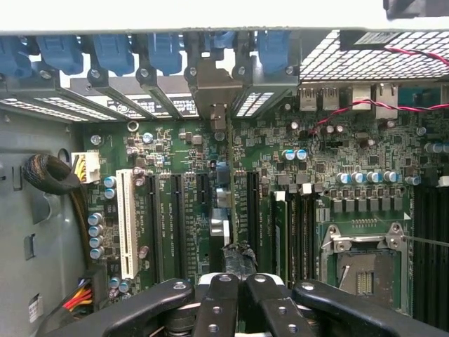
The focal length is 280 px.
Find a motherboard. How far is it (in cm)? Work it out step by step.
Position in the image: (311, 196)
Opposite edges: (88, 191), (413, 206)
Span in pixels = √((413 − 88)² + (206 − 191)²) = 325 px
Physical span ≈ 27.4 cm
Depth = focal length × physical span ÷ span in pixels = 280 × 27.4 ÷ 325 = 23.6 cm
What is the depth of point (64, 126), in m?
0.208
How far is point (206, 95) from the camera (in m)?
0.129
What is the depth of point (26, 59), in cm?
10.7
